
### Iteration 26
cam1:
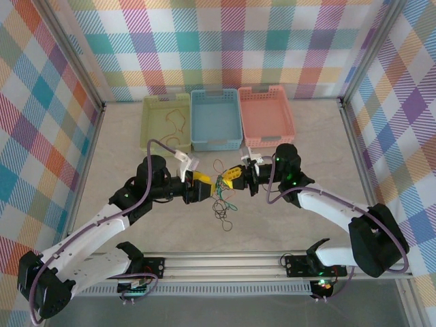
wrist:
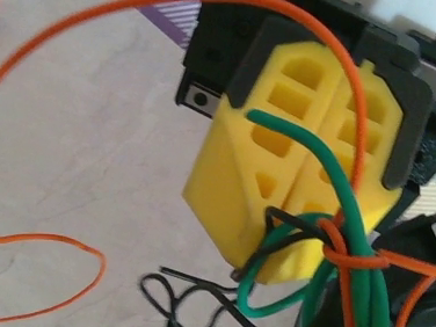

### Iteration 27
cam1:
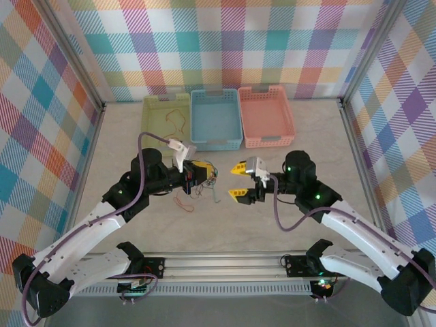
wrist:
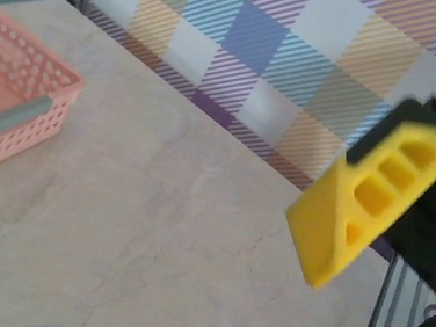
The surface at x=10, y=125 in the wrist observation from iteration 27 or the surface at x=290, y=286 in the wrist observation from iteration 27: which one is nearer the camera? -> It's the surface at x=10, y=125 in the wrist observation from iteration 27.
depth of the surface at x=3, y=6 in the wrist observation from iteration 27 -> The camera is 0.704 m from the surface at x=3, y=6 in the wrist observation from iteration 27.

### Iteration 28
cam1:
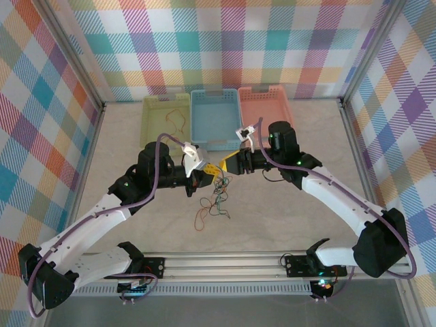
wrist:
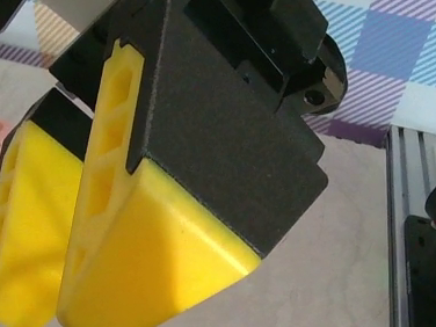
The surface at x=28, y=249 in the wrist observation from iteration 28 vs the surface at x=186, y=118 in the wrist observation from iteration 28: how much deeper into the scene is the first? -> It's 0.040 m farther away.
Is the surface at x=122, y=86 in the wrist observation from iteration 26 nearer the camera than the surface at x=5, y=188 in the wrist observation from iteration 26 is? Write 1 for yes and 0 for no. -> 0
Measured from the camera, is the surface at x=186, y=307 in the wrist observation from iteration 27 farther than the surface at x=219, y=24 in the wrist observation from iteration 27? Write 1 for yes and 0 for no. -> 0
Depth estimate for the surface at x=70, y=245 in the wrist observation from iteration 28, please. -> I'd say 0.094 m.
